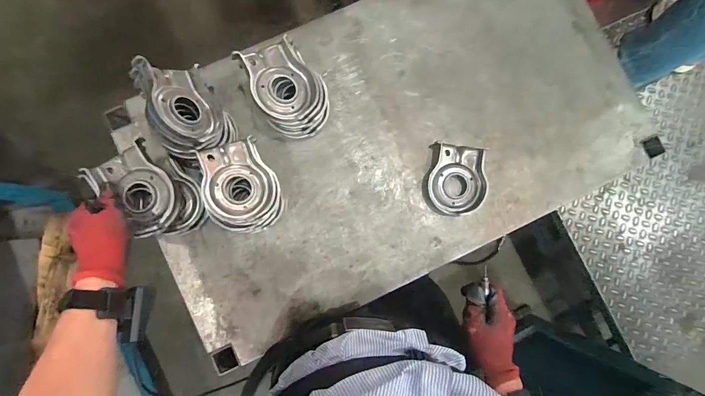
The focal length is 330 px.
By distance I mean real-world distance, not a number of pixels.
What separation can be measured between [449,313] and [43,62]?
1.646 meters

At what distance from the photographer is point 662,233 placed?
3.447 ft

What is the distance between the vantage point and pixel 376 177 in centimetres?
60.1

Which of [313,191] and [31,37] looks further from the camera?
[31,37]

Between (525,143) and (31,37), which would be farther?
(31,37)

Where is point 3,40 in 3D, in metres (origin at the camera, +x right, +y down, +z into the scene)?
(-1.258, -0.568, 1.207)

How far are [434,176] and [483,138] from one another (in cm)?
11.7

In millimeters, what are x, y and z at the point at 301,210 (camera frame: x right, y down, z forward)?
(-90, 22, 591)

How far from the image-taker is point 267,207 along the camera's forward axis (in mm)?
521

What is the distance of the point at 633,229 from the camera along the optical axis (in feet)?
3.461

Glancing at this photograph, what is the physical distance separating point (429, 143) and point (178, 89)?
0.417 metres

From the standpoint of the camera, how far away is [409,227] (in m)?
0.596

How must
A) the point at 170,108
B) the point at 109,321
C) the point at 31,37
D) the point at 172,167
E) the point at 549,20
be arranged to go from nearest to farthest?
the point at 109,321
the point at 170,108
the point at 172,167
the point at 549,20
the point at 31,37

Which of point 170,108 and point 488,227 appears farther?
point 488,227

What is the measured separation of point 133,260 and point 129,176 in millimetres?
965

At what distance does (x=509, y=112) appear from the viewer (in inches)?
24.65

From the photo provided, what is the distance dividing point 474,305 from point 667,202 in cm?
102.2

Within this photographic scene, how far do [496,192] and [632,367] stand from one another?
0.632 metres

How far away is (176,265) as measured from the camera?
572 mm

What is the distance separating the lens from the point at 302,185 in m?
0.595

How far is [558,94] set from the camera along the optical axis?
2.128 feet

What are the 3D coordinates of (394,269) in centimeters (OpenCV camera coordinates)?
(7.4, 12.5, 58.6)

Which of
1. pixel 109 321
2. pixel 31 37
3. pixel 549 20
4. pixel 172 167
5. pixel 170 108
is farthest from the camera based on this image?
pixel 31 37
